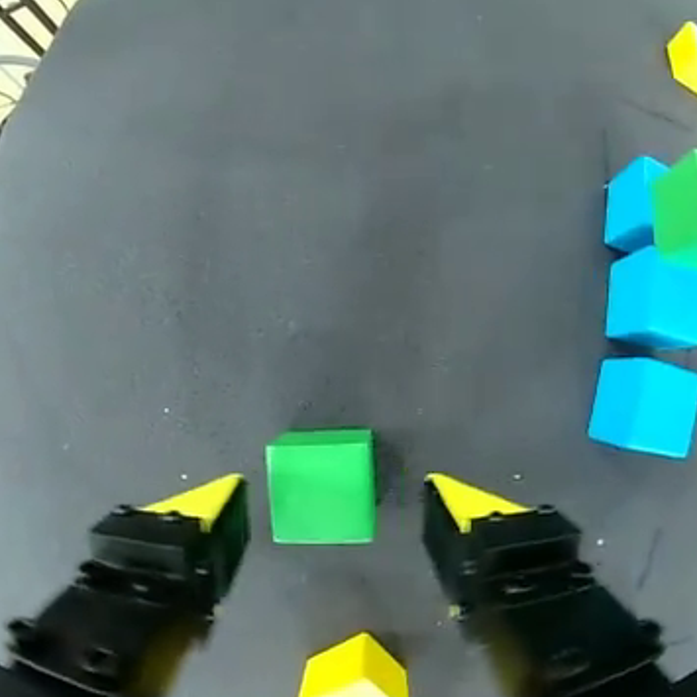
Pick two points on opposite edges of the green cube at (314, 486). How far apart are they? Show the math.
True span ≈ 2.8 cm
Edge pixels: (269, 486), (374, 486)
Span in pixels = 374 - 269 = 105 px
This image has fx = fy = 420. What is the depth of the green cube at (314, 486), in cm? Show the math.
Distance = focal length × true span / span in pixels = 420 × 2.8 / 105 = 11.2 cm
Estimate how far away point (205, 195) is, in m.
0.153
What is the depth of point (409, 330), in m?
0.142
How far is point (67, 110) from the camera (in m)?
0.166
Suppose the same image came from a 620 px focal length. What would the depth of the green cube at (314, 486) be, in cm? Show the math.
Distance = focal length × true span / span in pixels = 620 × 2.8 / 105 = 16.5 cm
